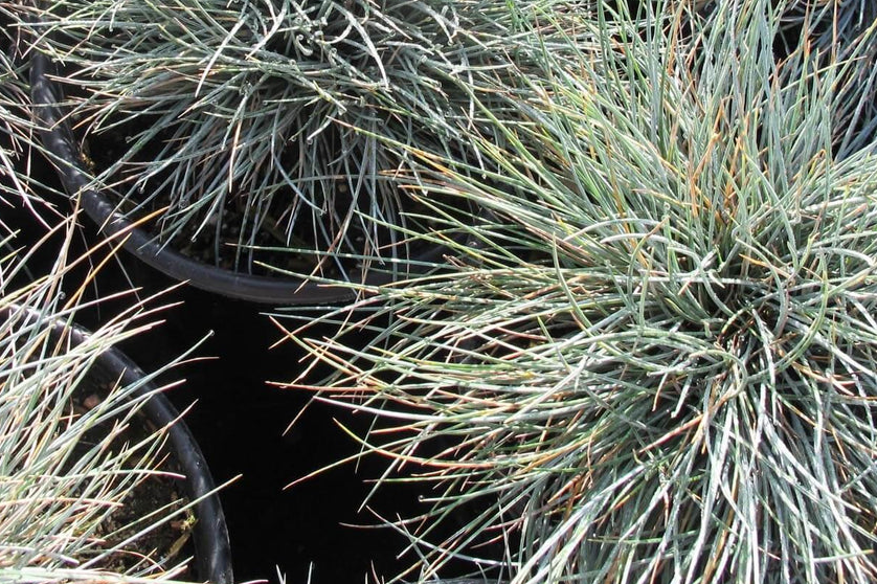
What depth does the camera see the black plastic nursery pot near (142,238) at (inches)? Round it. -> about 27 inches
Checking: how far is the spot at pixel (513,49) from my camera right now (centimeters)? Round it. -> about 67 centimeters
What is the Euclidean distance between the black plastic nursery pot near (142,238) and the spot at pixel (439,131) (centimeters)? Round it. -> about 13 centimeters
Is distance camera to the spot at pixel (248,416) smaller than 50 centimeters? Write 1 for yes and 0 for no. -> 0
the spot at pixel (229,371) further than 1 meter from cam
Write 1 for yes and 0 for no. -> 0
